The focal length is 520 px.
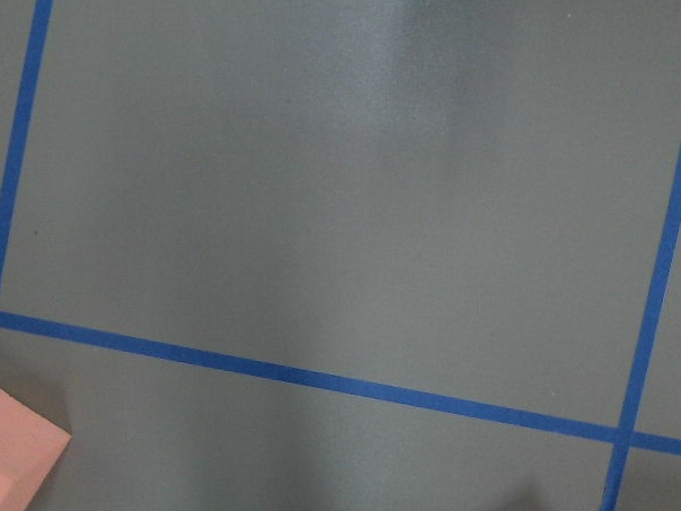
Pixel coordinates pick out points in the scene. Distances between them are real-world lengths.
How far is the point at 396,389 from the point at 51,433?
0.690 feet

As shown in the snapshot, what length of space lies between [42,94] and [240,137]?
12.3cm

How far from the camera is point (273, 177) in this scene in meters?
0.315

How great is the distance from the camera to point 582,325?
323mm

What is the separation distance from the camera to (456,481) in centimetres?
32.7

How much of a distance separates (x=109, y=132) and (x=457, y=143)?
0.691 ft

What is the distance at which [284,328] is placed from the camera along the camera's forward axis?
32.0cm

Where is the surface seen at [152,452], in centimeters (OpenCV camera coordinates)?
(-11.7, 12.3, 32.3)

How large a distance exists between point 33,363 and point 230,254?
5.50 inches

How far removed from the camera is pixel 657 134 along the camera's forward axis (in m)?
0.317

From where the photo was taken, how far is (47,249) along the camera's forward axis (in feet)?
1.037

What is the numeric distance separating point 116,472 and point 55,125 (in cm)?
21.6

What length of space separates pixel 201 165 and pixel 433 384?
0.196 meters

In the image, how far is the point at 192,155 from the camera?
314 millimetres

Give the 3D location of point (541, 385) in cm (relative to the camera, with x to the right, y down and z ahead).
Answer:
(12.5, 8.0, 32.4)

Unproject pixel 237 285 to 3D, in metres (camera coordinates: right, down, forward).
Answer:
(-0.063, 0.019, 0.319)

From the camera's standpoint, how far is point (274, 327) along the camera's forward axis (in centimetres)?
32.0

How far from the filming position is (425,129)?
12.40 inches
